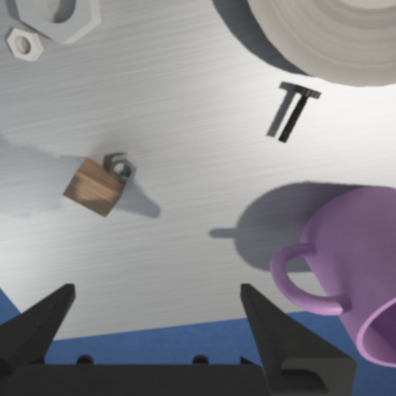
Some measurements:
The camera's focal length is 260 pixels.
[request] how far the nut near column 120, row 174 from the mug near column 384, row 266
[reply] 15.9 centimeters
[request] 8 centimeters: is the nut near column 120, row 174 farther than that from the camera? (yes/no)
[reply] yes
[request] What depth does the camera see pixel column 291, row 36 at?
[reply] 12.3 centimeters
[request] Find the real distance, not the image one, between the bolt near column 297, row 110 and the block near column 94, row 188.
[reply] 12.6 centimeters
